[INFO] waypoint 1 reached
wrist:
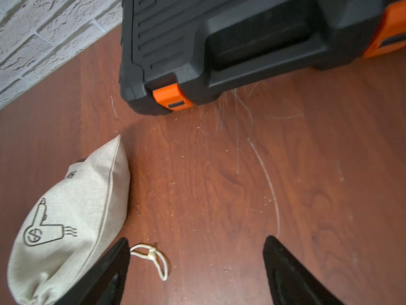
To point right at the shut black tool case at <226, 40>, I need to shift 2.9 centimeters right and 10.5 centimeters up.
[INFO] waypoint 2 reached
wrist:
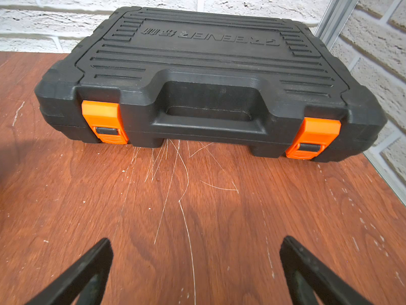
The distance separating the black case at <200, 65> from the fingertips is 17.2 centimeters.
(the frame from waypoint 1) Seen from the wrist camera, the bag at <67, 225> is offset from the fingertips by 18.7 centimeters left.
